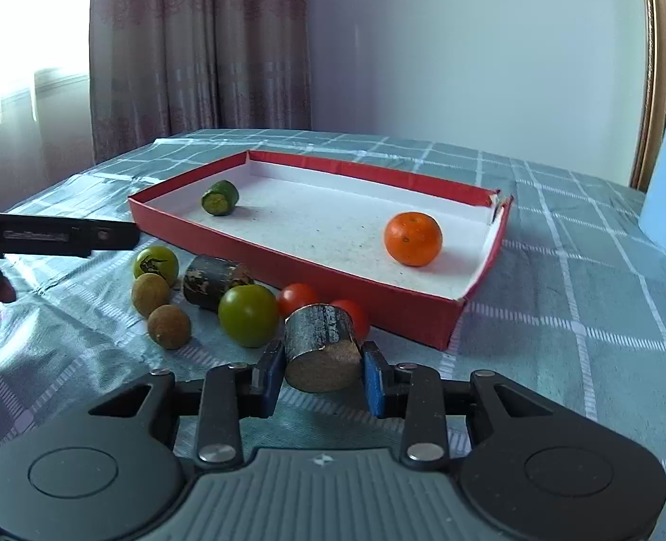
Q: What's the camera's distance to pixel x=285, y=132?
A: 70.0 cm
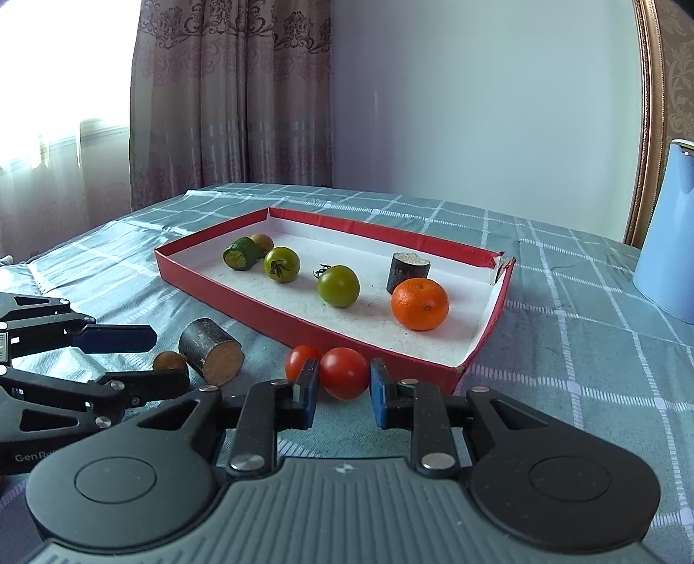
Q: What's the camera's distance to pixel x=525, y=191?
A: 93.9 cm
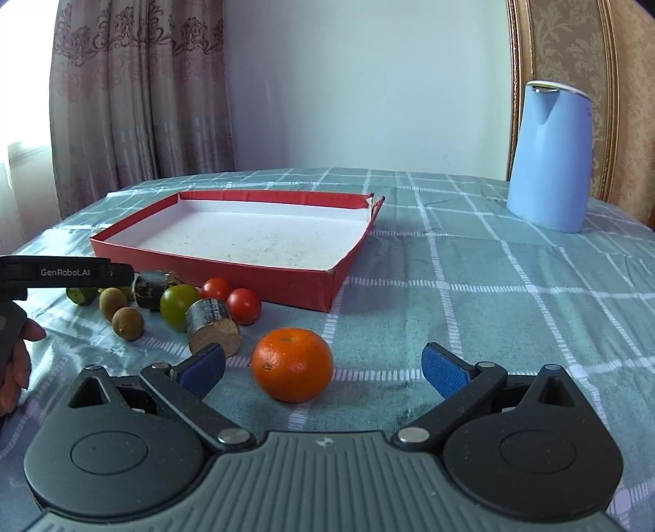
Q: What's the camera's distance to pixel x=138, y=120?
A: 86.5 cm
